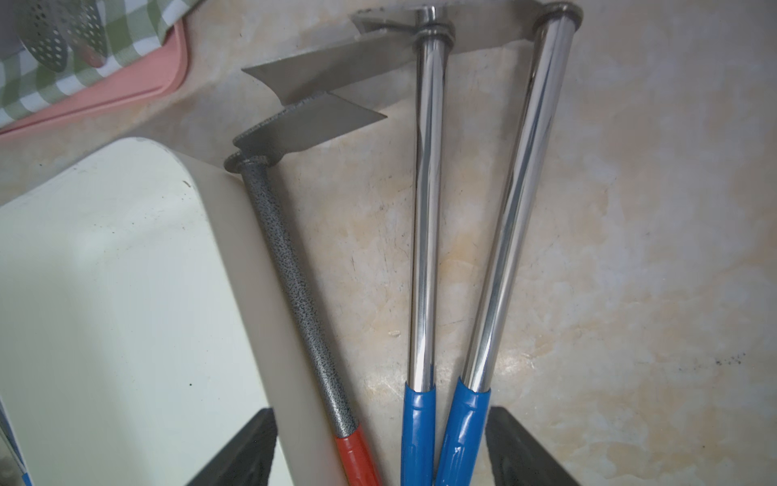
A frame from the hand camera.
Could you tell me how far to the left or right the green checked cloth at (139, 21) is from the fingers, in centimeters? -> About 21.5 cm to the left.
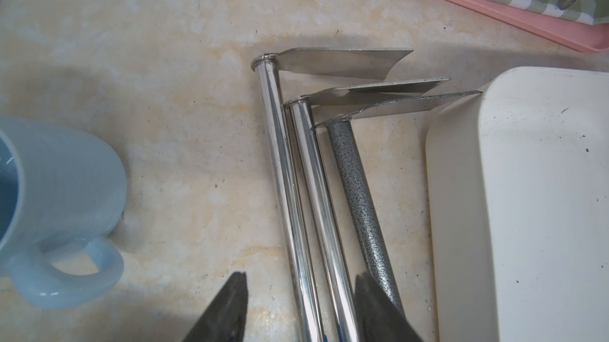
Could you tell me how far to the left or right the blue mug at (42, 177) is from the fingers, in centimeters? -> About 14.1 cm to the left.
